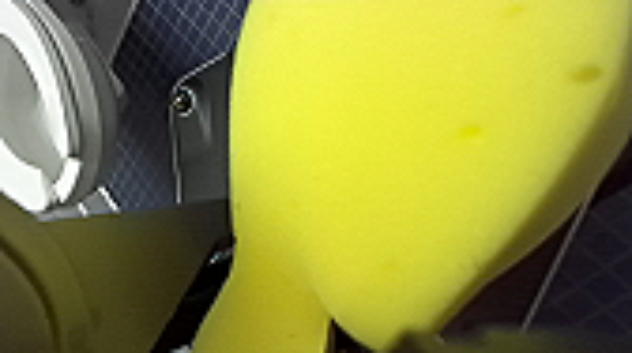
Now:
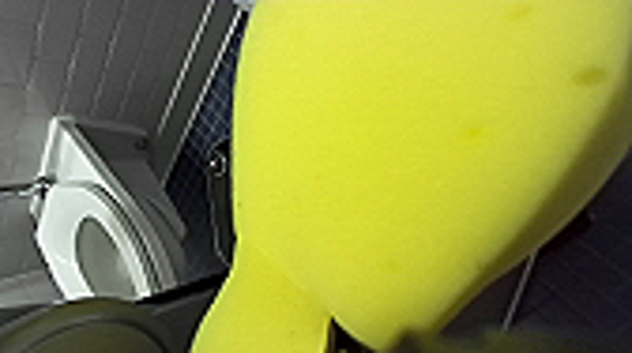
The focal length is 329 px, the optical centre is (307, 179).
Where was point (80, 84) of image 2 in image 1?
out of view
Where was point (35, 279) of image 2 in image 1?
out of view
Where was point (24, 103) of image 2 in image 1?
out of view
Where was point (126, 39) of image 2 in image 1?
out of view
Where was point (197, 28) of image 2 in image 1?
out of view
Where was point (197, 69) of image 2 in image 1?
out of view
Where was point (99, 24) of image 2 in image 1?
out of view
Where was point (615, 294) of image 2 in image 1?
[625, 272]
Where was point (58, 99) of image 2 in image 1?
out of view
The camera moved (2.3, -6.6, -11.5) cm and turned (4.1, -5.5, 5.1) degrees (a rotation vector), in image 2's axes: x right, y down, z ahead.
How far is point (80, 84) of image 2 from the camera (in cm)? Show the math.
Match in image 1: out of view, so can't triangulate
Depth by eye ≈ 89.4 cm
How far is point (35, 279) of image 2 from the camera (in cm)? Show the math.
Match in image 1: out of view, so can't triangulate
Depth by eye ≈ 118.6 cm
